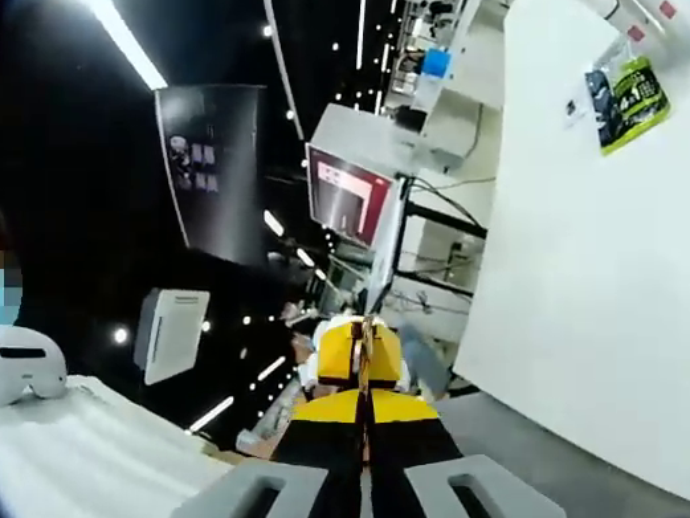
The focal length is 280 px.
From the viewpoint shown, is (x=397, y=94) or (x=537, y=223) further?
(x=397, y=94)

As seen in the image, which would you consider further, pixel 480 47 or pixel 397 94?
pixel 397 94

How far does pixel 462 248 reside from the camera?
2.122 m

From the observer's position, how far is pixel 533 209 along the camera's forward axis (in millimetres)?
344

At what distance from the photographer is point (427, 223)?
196.2 cm

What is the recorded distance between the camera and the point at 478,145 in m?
3.055

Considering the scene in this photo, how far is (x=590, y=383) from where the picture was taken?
0.149 m

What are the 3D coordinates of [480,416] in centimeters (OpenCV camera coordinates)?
(16.2, 19.3, 27.3)

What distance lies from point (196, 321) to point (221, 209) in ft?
8.006

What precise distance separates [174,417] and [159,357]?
1.639 metres

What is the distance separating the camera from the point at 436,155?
13.025ft

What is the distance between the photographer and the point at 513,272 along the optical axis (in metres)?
0.361

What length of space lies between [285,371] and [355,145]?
176.70 inches

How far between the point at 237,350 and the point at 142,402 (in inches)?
91.90

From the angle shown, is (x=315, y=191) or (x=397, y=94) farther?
(x=397, y=94)

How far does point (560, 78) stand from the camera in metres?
0.290

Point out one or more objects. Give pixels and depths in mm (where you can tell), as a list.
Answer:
- table (601, 301): 169 mm
- green packet (636, 100)

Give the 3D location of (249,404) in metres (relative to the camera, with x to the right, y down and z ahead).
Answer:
(-2.062, 3.029, 5.085)
